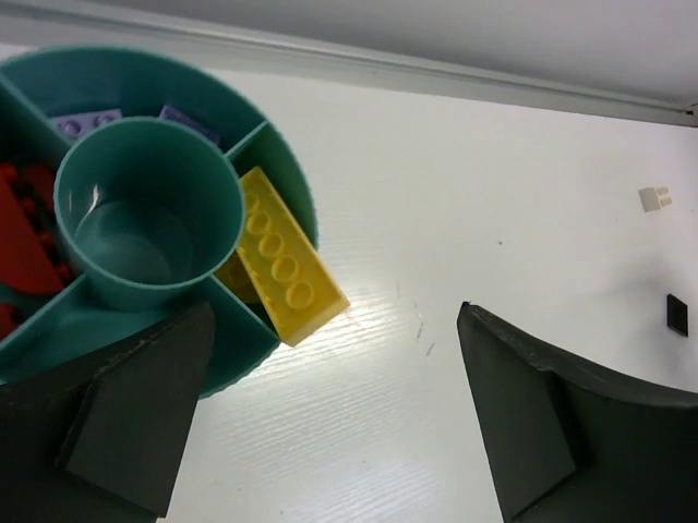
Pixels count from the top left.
If this photo were rotated 90 degrees clockwise, would the yellow lego @ column 299, row 293 be below or above the purple lego @ column 170, row 109? Format: JSON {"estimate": "below"}
To put a marker next to the yellow lego @ column 299, row 293 on the side nearest the purple lego @ column 170, row 109, should it go on the right or left of the yellow lego @ column 299, row 293 in the photo? Format: JSON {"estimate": "left"}
